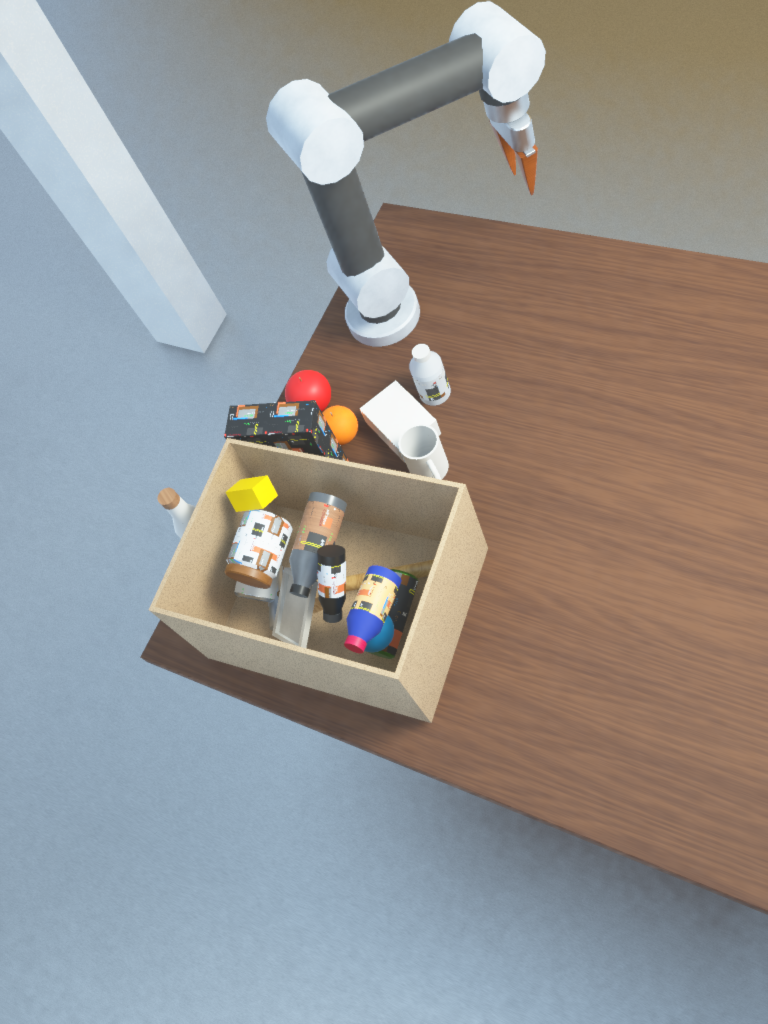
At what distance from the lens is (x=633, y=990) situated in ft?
6.493

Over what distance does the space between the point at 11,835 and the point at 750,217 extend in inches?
103.38

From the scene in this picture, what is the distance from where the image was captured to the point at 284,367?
2.949 m

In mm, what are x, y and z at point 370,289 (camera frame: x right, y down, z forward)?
(-24, -389, 1693)

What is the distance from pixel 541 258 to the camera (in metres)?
1.827

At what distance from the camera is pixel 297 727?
241.3 centimetres

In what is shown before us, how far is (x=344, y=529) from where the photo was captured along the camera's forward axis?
166.0cm

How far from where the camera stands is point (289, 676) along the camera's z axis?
151.9 centimetres

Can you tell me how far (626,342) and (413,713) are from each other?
0.750 metres

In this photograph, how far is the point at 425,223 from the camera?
6.361 ft

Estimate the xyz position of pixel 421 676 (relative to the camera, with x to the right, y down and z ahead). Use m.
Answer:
(0.053, 0.234, 1.377)

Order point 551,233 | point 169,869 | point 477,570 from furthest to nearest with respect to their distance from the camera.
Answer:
point 169,869, point 551,233, point 477,570

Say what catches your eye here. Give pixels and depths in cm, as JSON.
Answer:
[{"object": "jar", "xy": [258, 548], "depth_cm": 147.3}, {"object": "tray", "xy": [293, 613], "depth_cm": 154.8}]

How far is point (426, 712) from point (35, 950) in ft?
4.809

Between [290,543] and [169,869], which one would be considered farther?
[169,869]

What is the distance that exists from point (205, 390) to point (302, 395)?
133.1 centimetres

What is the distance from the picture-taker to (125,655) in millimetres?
2627

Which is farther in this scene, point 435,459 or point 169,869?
point 169,869
